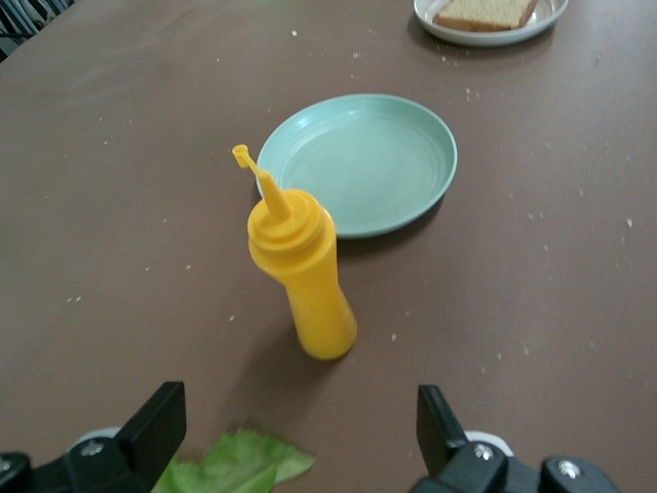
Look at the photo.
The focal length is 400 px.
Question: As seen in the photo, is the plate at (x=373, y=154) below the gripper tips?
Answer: No.

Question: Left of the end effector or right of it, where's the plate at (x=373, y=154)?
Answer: Hmm, right.

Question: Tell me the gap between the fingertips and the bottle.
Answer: Estimated at 6.9 cm.

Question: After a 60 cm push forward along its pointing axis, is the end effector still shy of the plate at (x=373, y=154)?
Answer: no

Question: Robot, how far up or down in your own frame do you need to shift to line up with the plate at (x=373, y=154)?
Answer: That's 12.8 cm up, gripper frame.

